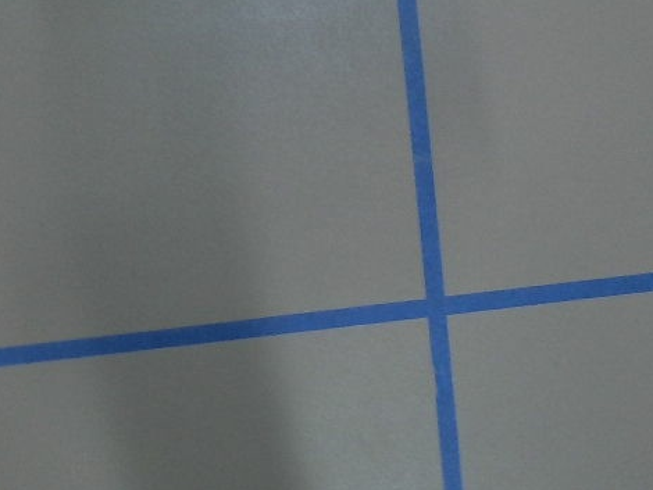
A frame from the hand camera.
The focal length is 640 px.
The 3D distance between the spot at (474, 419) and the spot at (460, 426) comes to 8 millimeters.
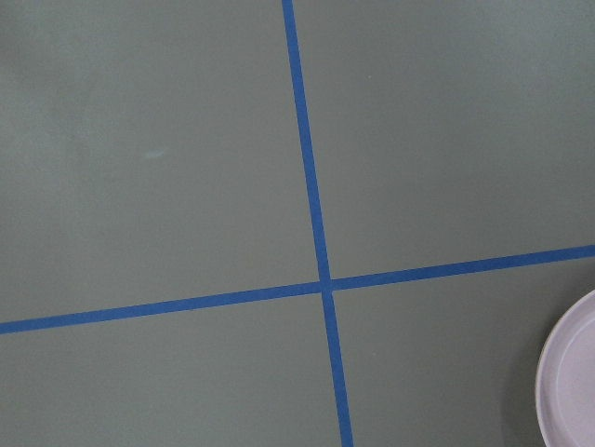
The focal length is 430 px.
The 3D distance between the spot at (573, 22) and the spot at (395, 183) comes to 226 millimeters.
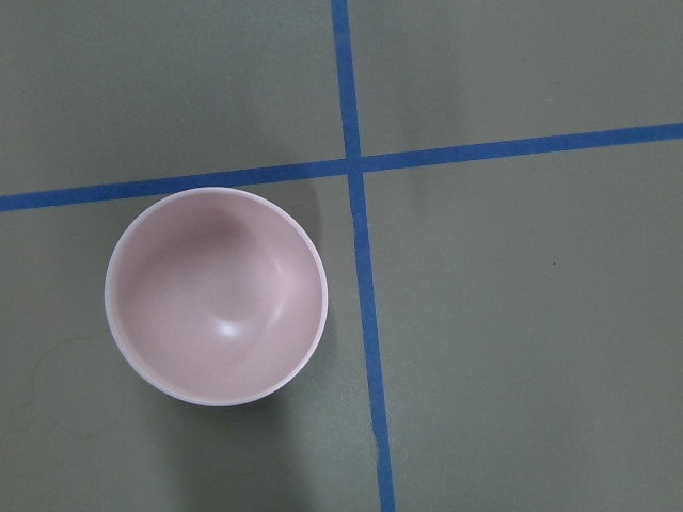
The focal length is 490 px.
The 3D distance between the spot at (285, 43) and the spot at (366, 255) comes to 145 millimeters.
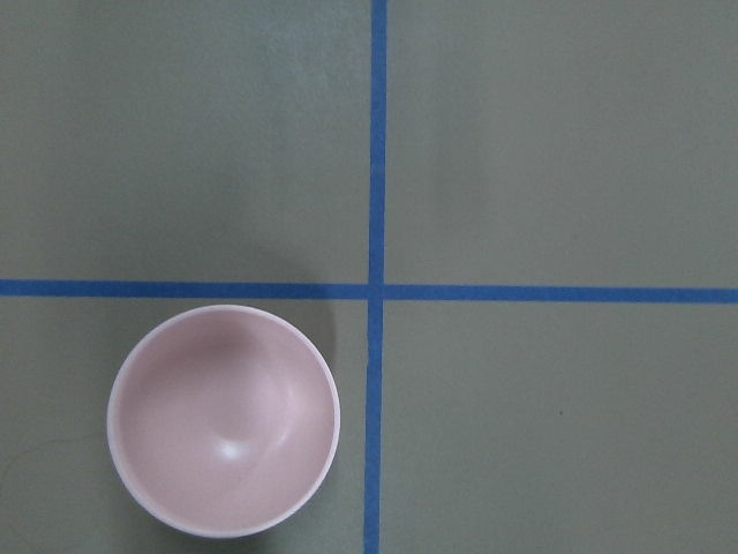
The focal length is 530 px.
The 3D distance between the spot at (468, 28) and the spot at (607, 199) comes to 148 millimeters.
